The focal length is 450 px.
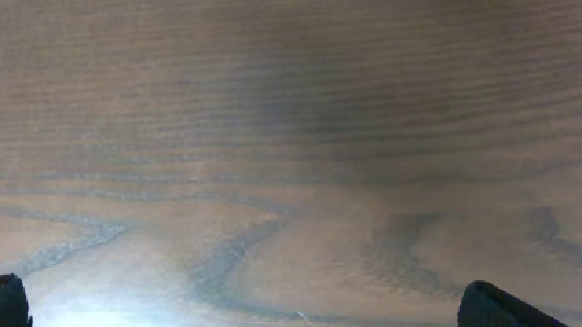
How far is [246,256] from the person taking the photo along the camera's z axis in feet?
0.762

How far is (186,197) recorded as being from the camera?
0.234 meters

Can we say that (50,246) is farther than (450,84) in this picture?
No

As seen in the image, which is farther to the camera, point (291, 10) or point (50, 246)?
point (291, 10)

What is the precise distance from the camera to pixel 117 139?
0.235m

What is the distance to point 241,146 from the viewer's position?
9.41 inches

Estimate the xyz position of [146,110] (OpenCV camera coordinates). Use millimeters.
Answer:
(-80, -29, 238)

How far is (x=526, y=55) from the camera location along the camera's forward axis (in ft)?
0.836

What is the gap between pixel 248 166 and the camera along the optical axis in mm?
238

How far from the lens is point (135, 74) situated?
24.0 centimetres

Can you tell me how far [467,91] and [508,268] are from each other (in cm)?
9.4

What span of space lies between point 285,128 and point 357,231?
6.6 cm

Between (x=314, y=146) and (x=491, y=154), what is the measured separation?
0.093 metres

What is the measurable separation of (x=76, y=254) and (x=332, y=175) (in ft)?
0.466

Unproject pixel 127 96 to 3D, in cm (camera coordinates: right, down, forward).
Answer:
(-9.1, -3.7, 23.8)

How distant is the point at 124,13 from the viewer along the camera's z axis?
244 millimetres

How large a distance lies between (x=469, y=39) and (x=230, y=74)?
0.132 m

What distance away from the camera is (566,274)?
24.2 centimetres

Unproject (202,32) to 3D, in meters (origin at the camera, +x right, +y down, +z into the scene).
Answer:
(-0.050, -0.074, 0.246)
